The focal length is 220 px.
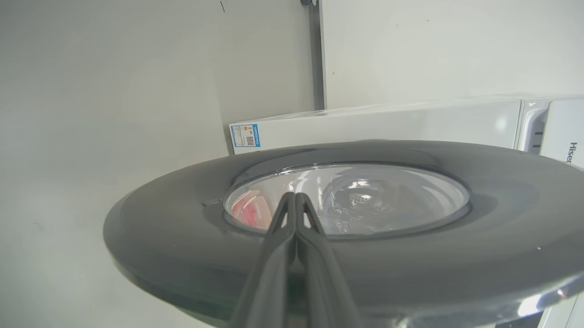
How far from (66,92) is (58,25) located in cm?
11.4

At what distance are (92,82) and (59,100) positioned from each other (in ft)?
0.23

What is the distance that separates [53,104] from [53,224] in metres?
0.22

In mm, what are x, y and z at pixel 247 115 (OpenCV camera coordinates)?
(-149, -194, 717)

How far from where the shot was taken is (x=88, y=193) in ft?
1.41

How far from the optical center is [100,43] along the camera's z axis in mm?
415

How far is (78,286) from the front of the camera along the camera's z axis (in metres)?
0.42

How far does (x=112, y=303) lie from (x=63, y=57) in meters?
0.53

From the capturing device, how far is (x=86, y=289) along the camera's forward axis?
0.44 meters

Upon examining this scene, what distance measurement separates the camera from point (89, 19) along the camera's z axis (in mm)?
394

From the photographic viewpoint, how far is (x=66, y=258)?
1.321 ft

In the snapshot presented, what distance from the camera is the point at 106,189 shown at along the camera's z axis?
459 millimetres

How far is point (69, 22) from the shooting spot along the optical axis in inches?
14.43

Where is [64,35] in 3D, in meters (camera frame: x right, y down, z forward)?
(-0.408, -0.249, 0.362)

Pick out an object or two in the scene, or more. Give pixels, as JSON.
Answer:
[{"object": "washing machine door", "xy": [173, 237]}]
